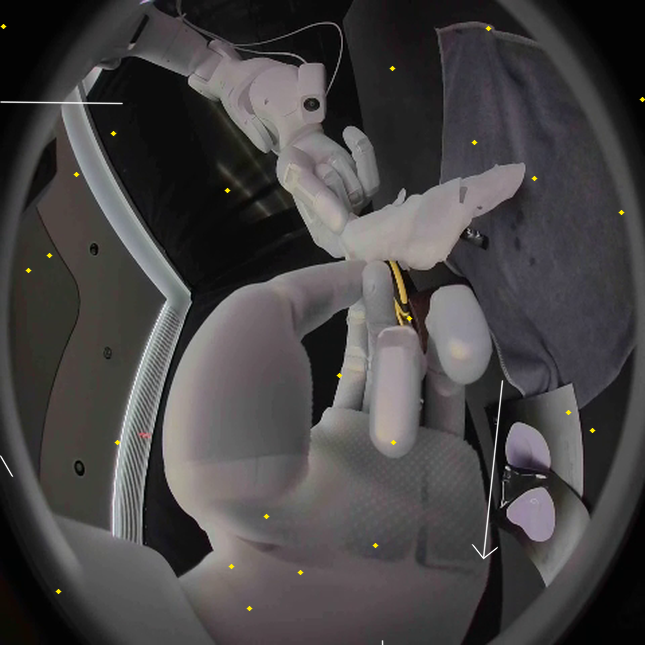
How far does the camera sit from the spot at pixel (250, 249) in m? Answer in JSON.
{"value_m": 1.128}

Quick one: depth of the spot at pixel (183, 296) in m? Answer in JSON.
{"value_m": 1.185}

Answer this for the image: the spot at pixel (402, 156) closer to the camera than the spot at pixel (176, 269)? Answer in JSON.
{"value": true}

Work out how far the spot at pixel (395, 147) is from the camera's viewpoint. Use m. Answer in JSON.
{"value_m": 0.331}

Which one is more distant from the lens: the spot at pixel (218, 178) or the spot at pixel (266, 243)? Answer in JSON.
{"value": "spot at pixel (266, 243)"}

